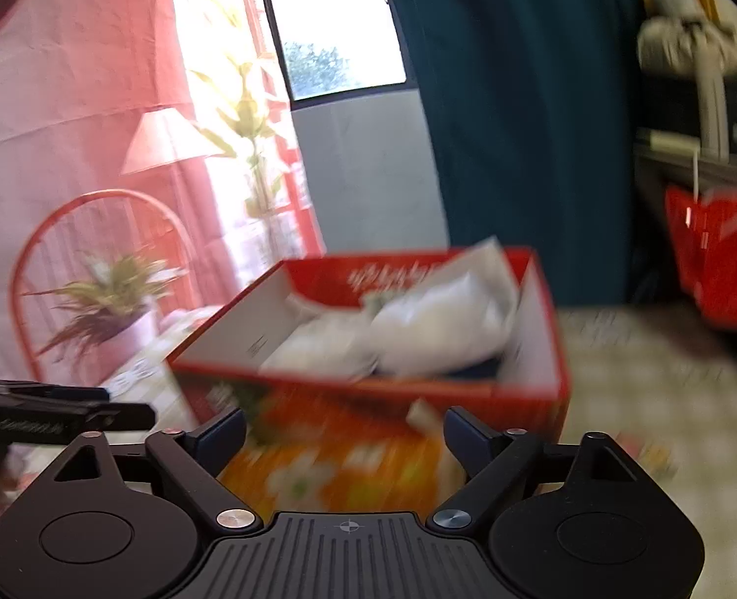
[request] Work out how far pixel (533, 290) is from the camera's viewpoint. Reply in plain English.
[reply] Maybe 12.6 inches.
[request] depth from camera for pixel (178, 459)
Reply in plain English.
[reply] Pixel (178, 459) sits about 2.7 inches away.
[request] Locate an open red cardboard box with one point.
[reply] (411, 394)
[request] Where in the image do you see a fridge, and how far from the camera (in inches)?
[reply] I can't see the fridge here.
